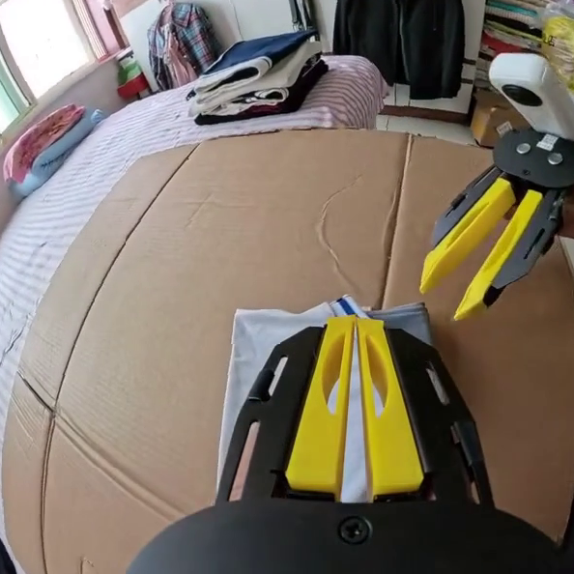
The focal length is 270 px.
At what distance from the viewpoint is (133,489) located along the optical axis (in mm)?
309

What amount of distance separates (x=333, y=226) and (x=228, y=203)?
0.240 metres

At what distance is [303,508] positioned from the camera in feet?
0.152

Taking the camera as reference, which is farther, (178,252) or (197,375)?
(178,252)

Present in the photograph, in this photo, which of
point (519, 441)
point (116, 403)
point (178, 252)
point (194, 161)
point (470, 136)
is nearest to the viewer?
point (519, 441)

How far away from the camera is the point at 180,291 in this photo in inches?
18.33

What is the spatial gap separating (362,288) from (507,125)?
2000 millimetres

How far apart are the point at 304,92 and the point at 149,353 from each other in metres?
0.896

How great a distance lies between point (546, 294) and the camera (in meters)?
0.280

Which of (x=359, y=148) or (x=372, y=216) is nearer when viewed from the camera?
(x=372, y=216)

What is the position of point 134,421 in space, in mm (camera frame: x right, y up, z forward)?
(-248, -196, 364)

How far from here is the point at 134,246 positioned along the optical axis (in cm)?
58.9

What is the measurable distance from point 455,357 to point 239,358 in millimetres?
281

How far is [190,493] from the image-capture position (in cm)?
28.7

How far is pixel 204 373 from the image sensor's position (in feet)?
1.213

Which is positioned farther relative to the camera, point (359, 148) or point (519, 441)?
point (359, 148)

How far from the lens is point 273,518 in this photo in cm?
4.5

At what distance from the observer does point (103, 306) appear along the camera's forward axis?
522 mm

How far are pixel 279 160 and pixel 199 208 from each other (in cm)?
20.2

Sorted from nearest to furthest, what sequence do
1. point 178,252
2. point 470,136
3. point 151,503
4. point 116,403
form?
point 151,503 < point 116,403 < point 178,252 < point 470,136

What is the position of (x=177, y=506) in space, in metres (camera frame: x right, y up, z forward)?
(-0.167, -0.283, 0.282)

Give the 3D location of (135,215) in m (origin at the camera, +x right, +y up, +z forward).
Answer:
(-0.402, 0.193, 0.667)

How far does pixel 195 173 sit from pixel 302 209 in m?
0.364
